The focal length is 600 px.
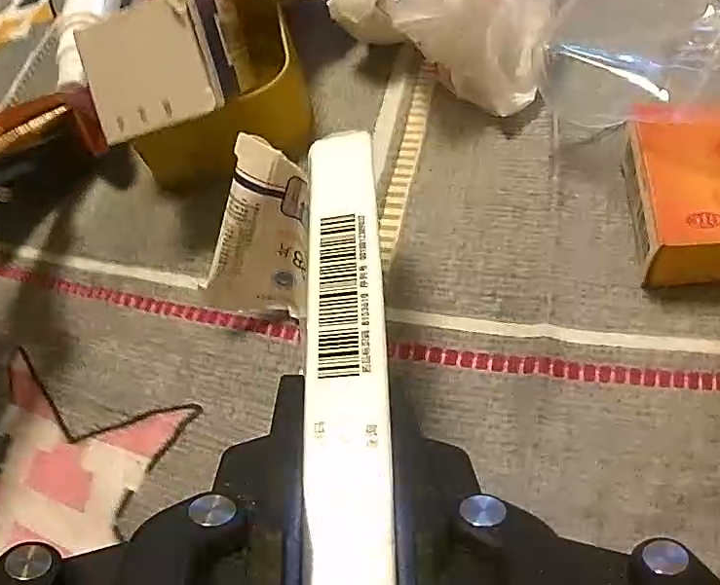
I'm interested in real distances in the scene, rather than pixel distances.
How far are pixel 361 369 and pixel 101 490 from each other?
10.1cm

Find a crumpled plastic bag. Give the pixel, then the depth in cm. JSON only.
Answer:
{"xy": [444, 15], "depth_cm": 16.0}

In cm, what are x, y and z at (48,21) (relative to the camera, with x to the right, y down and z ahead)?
(-18.4, -15.7, 29.1)

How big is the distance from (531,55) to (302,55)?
0.094m

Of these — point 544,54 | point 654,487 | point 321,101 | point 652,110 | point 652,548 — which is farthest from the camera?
point 321,101

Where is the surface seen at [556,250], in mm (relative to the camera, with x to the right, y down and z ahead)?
(55, -11, 161)

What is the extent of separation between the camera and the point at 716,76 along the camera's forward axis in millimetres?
132

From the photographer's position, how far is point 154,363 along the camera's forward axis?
167mm

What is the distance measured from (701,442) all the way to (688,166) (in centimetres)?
7.0

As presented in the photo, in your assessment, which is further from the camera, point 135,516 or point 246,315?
point 246,315

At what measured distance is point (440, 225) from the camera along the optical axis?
17.3 cm

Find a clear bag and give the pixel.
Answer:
[688,24]

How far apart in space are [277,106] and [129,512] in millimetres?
130

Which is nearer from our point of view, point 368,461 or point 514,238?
point 368,461

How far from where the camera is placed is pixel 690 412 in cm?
13.0

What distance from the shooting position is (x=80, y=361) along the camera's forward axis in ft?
0.564

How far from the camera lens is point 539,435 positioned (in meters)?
0.137

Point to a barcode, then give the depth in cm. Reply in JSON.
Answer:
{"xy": [344, 307], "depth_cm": 9.9}

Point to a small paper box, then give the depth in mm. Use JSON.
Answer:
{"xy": [259, 219], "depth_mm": 136}

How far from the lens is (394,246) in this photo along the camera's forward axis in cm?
17.2

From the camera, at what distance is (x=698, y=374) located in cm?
13.4
